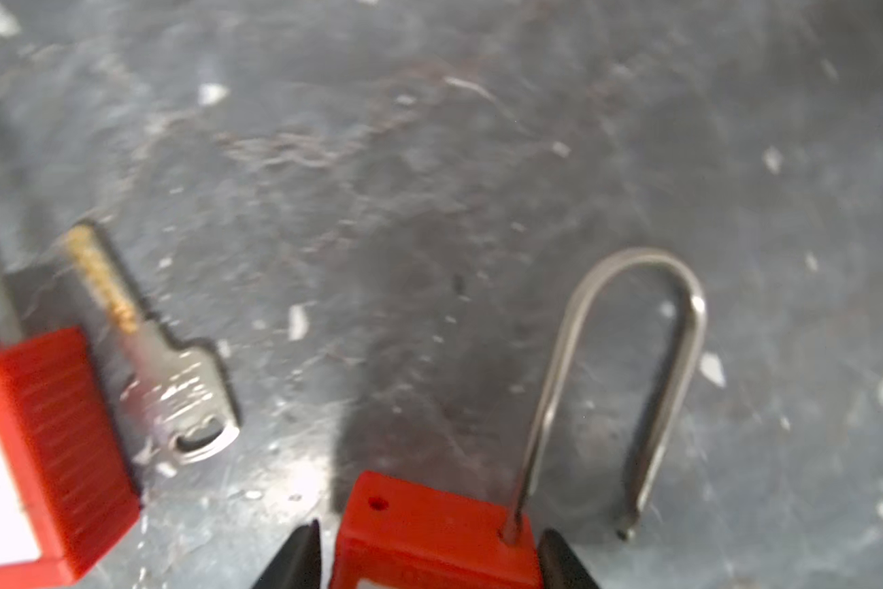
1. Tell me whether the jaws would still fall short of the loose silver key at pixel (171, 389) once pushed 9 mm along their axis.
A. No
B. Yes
B
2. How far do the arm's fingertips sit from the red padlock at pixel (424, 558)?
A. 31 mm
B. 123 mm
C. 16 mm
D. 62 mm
C
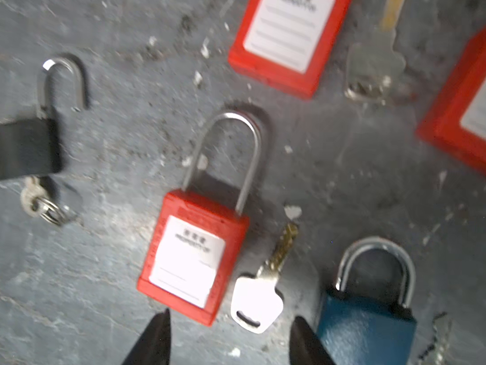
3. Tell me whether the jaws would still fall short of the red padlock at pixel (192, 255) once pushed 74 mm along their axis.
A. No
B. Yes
A
